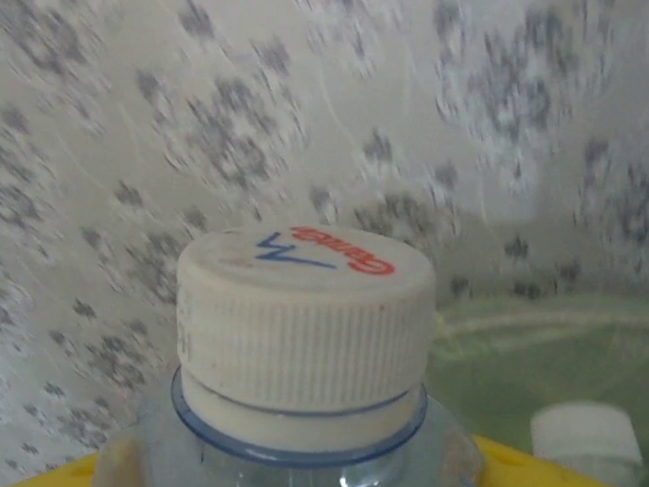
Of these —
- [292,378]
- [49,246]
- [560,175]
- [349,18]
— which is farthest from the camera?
[49,246]

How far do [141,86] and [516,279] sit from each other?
0.643 feet

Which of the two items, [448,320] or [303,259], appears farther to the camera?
[448,320]

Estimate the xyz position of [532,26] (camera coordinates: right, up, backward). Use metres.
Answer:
(0.074, 0.077, -0.194)

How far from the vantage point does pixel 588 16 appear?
0.19 metres

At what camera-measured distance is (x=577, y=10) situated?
191 millimetres

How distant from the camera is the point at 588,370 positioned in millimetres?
204

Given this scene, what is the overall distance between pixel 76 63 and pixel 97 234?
8.4 cm

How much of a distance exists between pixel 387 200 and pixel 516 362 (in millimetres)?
87

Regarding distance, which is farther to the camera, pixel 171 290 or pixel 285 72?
pixel 171 290

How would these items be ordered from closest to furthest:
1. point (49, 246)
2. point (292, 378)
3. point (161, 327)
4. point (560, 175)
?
point (292, 378) < point (560, 175) < point (49, 246) < point (161, 327)

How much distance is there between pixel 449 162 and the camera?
0.23 meters

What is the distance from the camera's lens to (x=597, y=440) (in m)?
0.16

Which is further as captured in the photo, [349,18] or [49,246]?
[49,246]

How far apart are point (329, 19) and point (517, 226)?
0.12m

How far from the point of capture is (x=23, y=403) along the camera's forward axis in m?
0.34

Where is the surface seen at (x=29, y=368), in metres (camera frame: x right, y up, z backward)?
(-0.188, -0.080, -0.315)

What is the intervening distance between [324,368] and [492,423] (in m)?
0.19

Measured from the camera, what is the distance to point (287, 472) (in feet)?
0.21

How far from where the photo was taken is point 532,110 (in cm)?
21.3

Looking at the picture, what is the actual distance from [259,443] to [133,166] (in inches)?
7.51

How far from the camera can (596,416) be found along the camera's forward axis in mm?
171

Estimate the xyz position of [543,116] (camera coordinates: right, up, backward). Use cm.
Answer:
(8.6, 5.0, -21.5)
